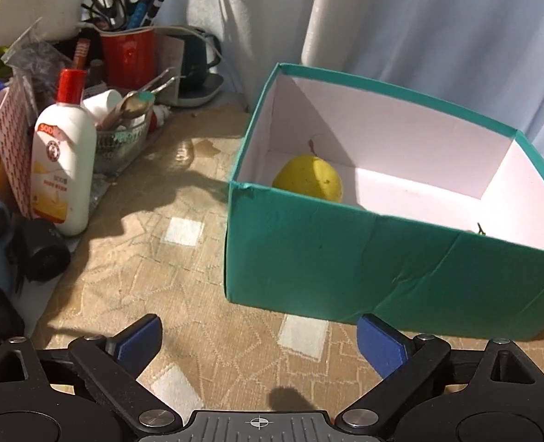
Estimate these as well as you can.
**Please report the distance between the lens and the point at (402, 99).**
32.8 cm

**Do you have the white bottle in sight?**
Yes

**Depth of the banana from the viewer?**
No banana in view, so I can't say.

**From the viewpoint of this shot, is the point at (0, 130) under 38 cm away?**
Yes

